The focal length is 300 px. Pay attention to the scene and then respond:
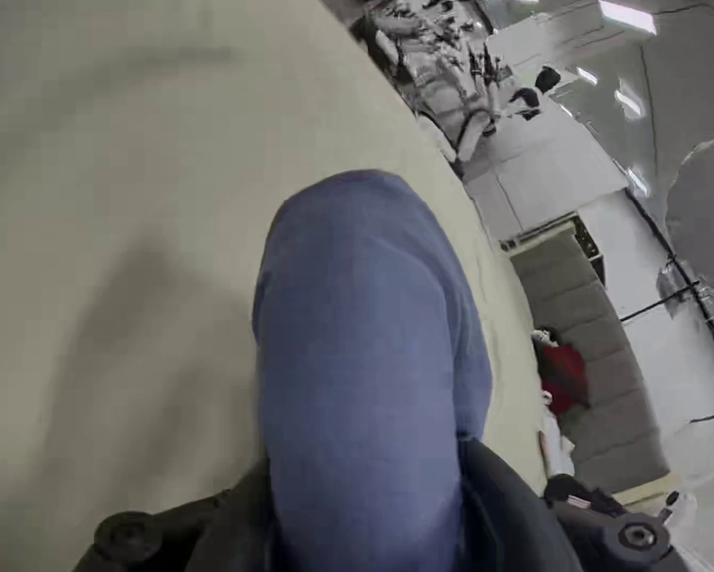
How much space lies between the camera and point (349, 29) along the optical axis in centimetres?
261.6

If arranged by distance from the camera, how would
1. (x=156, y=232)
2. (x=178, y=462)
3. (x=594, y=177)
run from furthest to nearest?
(x=594, y=177), (x=156, y=232), (x=178, y=462)

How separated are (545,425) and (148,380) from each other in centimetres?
82.9

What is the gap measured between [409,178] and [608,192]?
2773 mm

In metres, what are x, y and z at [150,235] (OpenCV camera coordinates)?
(-0.107, -0.026, 0.134)

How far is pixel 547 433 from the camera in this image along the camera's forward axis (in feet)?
1.969

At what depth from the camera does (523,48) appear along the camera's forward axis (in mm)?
3777

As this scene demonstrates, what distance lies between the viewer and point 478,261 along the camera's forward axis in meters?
0.736

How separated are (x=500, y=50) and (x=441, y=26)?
2436 millimetres

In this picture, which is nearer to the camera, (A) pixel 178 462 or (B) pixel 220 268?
(A) pixel 178 462

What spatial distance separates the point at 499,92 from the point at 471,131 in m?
0.441

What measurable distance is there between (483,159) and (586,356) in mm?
3011

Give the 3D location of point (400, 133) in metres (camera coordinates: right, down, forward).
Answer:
(0.097, -0.364, 0.665)

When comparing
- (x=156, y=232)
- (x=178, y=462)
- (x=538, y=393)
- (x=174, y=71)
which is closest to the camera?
(x=178, y=462)

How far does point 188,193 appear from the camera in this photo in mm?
161

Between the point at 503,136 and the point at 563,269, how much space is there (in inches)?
109.93

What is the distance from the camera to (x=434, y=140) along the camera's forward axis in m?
2.268

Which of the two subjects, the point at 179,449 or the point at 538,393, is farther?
the point at 538,393

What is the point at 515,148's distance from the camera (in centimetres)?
294.2

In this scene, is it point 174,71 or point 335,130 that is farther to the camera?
point 335,130

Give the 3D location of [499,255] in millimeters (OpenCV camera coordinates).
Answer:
(553, -120, 1098)

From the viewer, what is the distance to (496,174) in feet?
9.919

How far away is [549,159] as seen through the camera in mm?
2609
